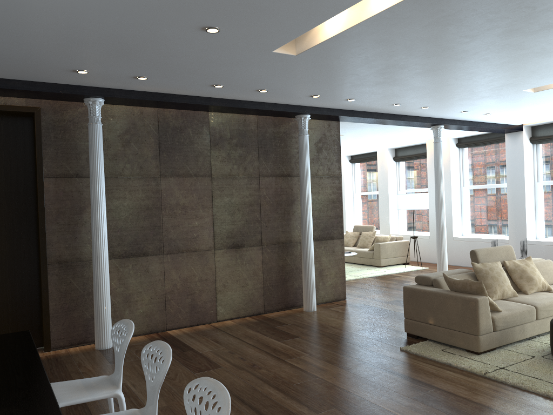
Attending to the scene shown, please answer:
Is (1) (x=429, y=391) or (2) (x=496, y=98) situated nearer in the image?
(1) (x=429, y=391)

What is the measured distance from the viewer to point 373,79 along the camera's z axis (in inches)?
218

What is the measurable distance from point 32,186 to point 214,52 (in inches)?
114

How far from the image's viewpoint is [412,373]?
14.4 ft

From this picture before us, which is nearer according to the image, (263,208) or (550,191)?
(263,208)

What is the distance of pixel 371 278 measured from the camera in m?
9.84

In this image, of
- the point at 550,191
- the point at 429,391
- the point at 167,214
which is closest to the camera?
the point at 429,391

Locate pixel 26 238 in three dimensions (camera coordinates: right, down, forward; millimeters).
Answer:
(-2934, 358, 5613)

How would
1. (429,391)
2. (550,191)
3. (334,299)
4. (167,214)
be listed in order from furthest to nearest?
1. (550,191)
2. (334,299)
3. (167,214)
4. (429,391)

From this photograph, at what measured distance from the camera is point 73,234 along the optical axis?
566 centimetres

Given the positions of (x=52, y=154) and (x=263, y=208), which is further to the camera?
(x=263, y=208)

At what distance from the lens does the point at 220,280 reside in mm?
6633

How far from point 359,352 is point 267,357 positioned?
976mm

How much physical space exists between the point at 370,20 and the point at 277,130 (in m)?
3.52

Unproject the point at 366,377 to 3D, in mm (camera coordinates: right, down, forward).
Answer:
(811, 1537, 4320)

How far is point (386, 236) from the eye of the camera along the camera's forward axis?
11532mm

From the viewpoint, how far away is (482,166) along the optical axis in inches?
430

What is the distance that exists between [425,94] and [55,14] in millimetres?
4717

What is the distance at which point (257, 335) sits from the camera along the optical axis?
5.88 metres

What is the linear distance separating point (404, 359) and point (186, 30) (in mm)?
3664

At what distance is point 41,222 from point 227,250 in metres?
2.37

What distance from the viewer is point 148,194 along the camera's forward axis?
6.13 m

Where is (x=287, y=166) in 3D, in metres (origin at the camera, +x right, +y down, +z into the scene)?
(0.17, -0.62, 7.24)
